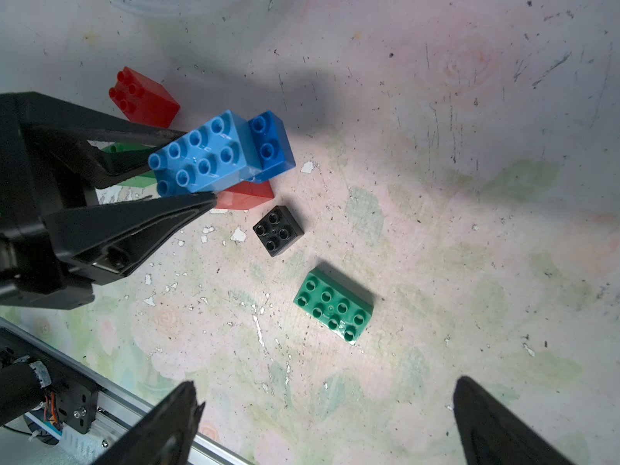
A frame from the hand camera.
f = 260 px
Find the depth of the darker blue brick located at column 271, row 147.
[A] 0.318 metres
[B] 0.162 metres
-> [B] 0.162 metres
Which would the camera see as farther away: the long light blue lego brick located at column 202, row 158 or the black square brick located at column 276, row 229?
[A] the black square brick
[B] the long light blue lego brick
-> [A] the black square brick
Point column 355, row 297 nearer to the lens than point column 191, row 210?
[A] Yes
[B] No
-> [B] No
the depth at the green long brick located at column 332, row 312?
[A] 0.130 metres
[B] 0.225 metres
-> [B] 0.225 metres
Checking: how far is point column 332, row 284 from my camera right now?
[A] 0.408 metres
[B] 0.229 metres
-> [B] 0.229 metres
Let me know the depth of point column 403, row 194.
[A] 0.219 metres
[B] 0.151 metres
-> [A] 0.219 metres
